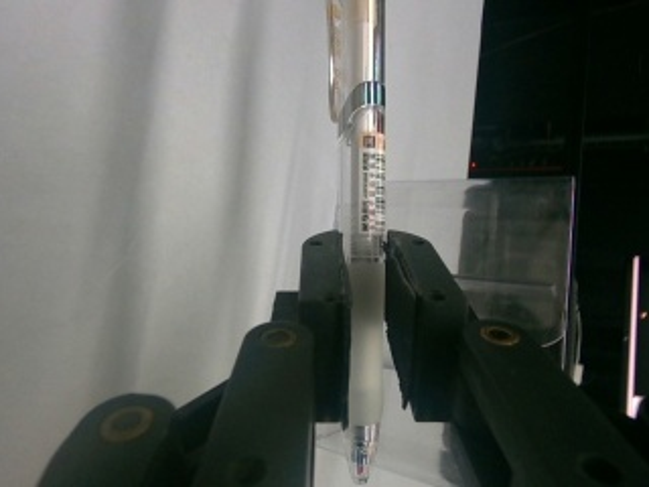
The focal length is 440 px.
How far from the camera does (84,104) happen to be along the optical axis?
0.347ft

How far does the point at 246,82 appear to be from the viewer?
0.516 feet

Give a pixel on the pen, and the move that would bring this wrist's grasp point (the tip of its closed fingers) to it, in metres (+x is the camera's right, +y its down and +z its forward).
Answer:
[364, 183], offset (-0.001, -0.018, -0.027)

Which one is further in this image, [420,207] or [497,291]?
[420,207]

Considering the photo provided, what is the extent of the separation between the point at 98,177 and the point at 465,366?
0.314 feet

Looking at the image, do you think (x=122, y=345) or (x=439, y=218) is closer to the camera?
(x=122, y=345)

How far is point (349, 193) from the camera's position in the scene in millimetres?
87

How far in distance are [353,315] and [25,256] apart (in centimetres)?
7.3

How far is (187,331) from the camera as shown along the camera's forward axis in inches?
5.40

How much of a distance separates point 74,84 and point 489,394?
11.0cm

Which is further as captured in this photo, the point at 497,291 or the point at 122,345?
the point at 497,291

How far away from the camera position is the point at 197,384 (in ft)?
0.466

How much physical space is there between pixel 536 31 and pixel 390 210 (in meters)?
1.768

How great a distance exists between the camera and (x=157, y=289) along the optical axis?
12.6 cm

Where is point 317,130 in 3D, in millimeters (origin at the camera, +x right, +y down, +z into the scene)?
(-3, -51, 201)

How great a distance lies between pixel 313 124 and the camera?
199 mm

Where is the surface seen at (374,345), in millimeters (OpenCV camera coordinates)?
(10, 21, 91)

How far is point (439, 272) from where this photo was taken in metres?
0.082
